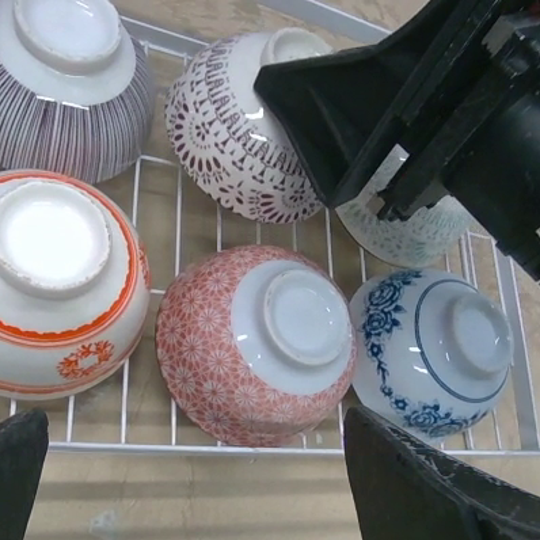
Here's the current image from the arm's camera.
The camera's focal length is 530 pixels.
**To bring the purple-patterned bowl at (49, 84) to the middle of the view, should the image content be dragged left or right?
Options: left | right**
right

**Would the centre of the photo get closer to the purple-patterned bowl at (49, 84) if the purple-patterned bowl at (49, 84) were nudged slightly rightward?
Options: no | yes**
yes

